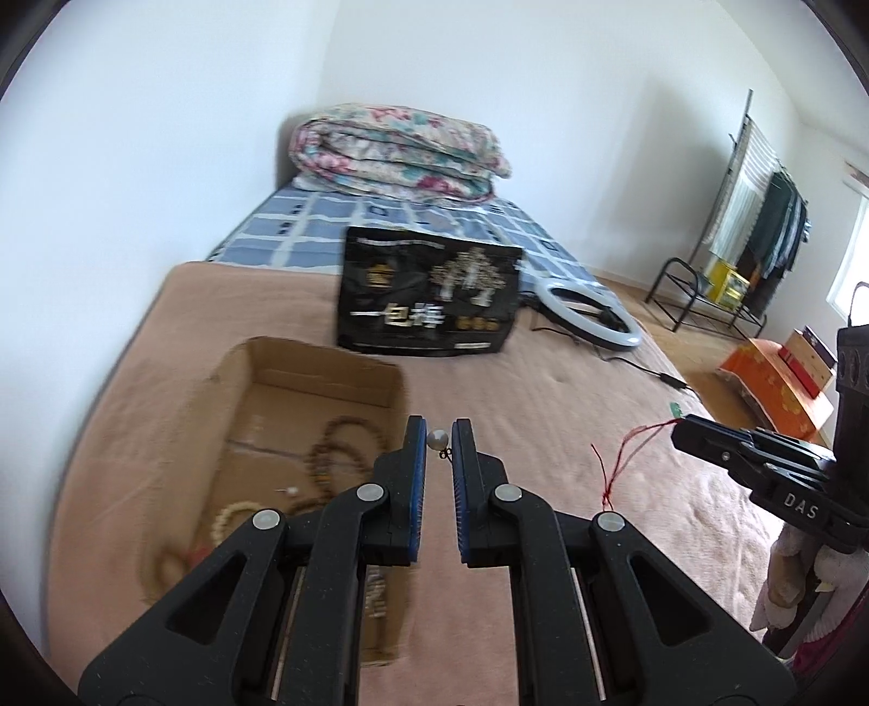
Would the black snack bag at (414, 292) be too wide to fit between fingers spread 9.9 centimetres apart? (Y/N)
Y
In terms of the image's left and right, which way does the black snack bag at (414, 292) go to reach the cardboard box at (251, 425)?
left
To land on the cardboard box at (251, 425), should the black snack bag at (414, 292) move up or down on screen?
down
